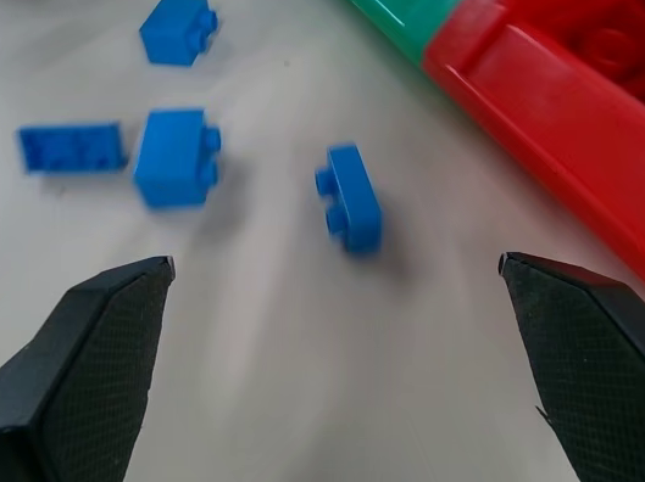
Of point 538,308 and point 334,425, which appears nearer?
point 538,308

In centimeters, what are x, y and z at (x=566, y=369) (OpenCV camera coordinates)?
(3.9, 2.1, 7.8)

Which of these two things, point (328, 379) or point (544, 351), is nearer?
point (544, 351)

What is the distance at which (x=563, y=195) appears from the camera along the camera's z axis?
0.133 m

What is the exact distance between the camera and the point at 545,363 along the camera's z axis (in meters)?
0.085

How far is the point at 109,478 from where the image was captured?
0.069 m

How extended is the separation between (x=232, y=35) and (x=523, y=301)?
18.3 cm

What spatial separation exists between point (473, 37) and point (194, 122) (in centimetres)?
9.2

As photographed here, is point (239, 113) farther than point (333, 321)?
Yes

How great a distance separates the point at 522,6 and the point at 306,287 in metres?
0.107

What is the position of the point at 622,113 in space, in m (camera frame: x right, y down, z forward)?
(0.075, -0.032, 0.119)

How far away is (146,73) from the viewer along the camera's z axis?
0.680ft

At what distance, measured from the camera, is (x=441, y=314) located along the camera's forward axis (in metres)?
0.137

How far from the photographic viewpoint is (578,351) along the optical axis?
7.5 cm

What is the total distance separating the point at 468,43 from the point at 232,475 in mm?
137

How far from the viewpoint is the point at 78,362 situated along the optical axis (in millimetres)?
62

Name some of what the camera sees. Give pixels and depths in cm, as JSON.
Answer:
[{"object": "small brick", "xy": [348, 197], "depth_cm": 14.3}]

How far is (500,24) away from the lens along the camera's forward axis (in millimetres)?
141
